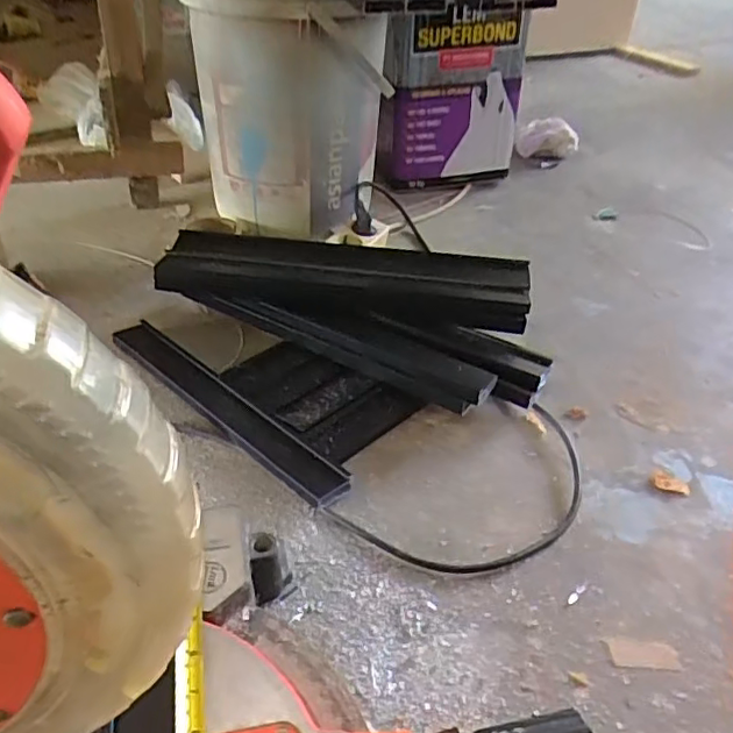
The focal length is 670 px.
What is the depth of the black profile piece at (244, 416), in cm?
76.2
